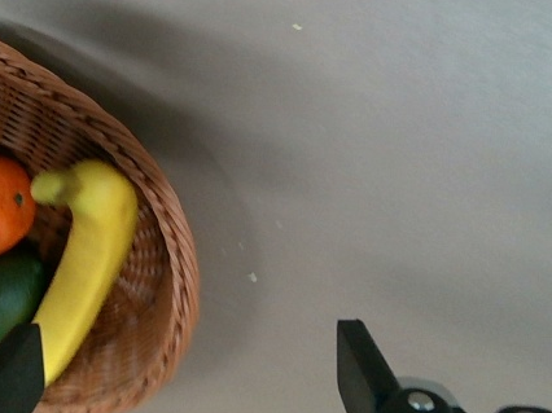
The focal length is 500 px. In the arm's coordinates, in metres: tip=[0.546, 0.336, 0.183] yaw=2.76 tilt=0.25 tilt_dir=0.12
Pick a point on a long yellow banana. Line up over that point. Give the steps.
Long yellow banana: at (100, 198)
Where the gripper would land: (263, 173)
Offset right in the image ≈ -0.081 m
Offset up in the image ≈ 0.005 m, after correcting for the viewing angle (in raw pixels, the point is below the landing spot)
Image right, in the arm's axes = (cos(yaw), sin(yaw)) = (cos(2.76), sin(2.76)) = (-0.928, 0.372)
Image up, in the arm's axes = (-sin(yaw), cos(yaw)) = (-0.372, -0.928)
Move = offset right × image right + offset up × image up = -0.081 × (-0.928, 0.372) + 0.005 × (-0.372, -0.928) = (0.073, -0.035) m
New position = tip + move = (0.546, 0.336) + (0.073, -0.035) = (0.619, 0.301) m
Distance to move = √(0.073² + (-0.035)²) = 0.081 m
Lined up already (within 0.02 m)? 0.081 ≥ 0.02, so no
